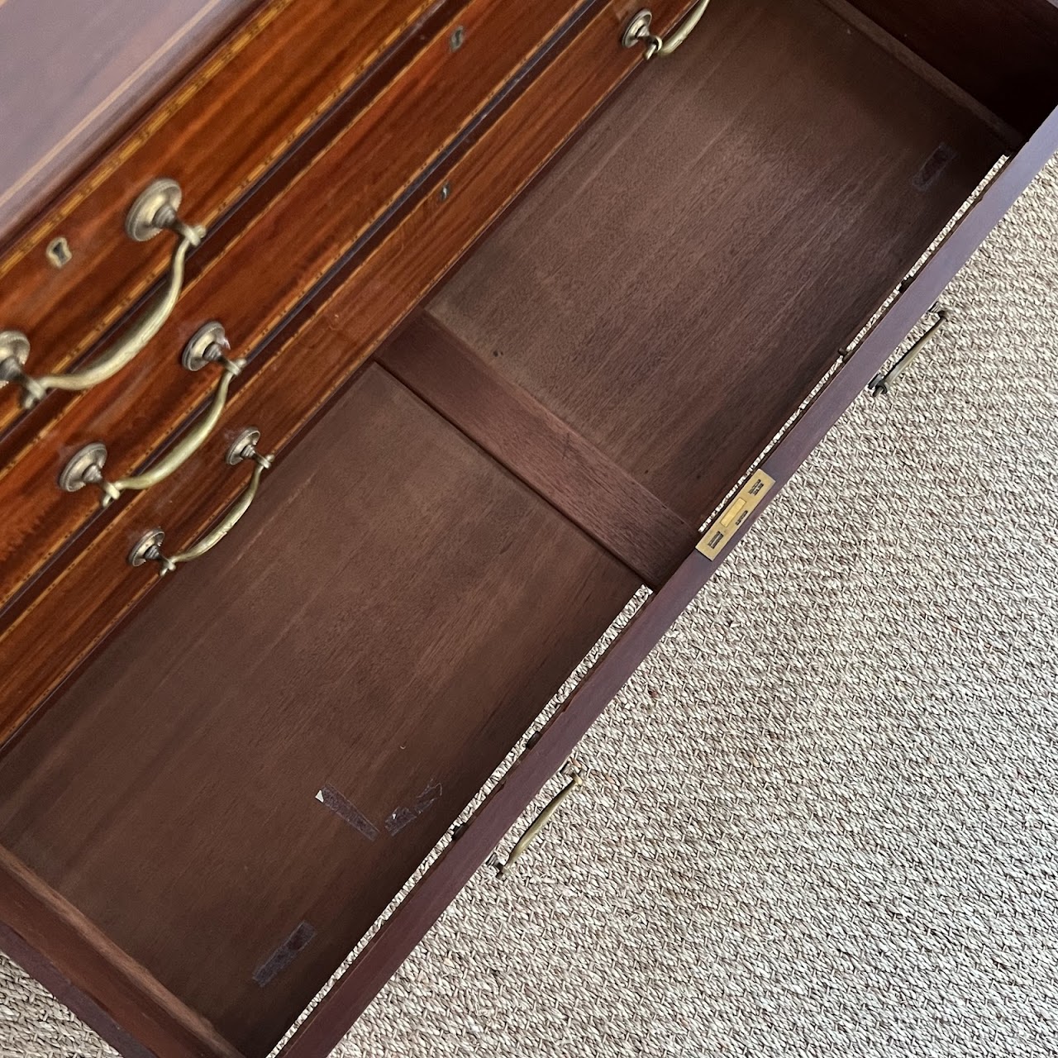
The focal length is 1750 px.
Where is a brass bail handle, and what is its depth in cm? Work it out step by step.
Position in the image: (186, 445)
Edges: (64, 490), (231, 346)
Apparent span = √((231 - 64)² + (490 - 346)²) = 221 px
Actual span ≈ 12.5 cm
Depth = focal length × actual span / apparent span = 1750 × 12.5 / 221 = 99.0 cm
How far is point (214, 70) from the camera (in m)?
0.86
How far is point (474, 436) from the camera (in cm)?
129.5
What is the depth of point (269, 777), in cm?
124.8
